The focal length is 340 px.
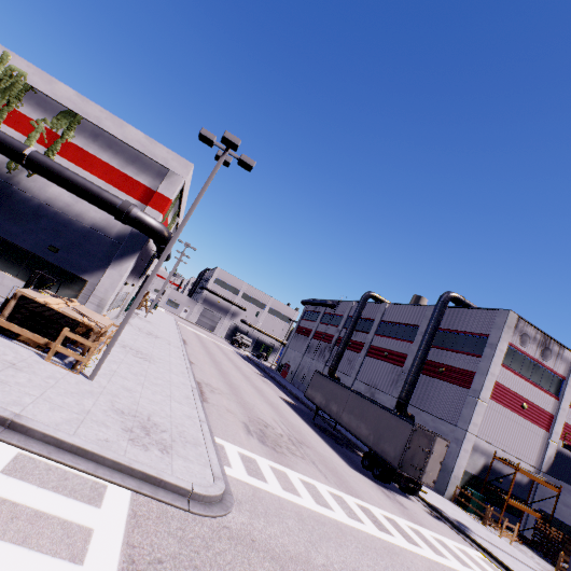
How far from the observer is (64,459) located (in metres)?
7.22

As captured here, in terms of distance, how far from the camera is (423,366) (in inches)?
1326

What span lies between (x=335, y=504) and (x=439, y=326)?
23.2 m

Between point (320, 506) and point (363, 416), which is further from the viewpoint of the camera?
point (363, 416)

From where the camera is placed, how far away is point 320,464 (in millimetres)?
18057

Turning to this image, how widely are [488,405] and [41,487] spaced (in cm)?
2982

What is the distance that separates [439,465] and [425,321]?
17.2 metres

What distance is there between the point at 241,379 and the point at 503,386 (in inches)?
856

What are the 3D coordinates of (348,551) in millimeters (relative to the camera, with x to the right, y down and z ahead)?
(1766, 7564, 10438)

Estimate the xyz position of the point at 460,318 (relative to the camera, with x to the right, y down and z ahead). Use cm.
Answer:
(1594, 290, 3266)

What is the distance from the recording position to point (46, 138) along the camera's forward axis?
56.4 feet

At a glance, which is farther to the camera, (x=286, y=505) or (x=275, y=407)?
(x=275, y=407)

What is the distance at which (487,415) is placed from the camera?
27.7m

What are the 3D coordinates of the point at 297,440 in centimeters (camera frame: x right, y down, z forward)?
(66, 897, 2079)

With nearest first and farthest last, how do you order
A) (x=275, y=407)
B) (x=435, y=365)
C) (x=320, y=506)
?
1. (x=320, y=506)
2. (x=275, y=407)
3. (x=435, y=365)

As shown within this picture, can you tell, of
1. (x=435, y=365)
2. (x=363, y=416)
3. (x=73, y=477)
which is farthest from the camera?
(x=435, y=365)

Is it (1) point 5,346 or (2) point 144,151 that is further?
(2) point 144,151

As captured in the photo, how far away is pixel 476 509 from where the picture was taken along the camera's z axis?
25.6 m

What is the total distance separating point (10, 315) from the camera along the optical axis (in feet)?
37.7

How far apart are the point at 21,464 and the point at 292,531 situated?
691 centimetres

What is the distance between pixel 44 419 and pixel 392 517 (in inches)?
578

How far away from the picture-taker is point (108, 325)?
542 inches

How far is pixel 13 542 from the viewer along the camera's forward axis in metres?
4.96
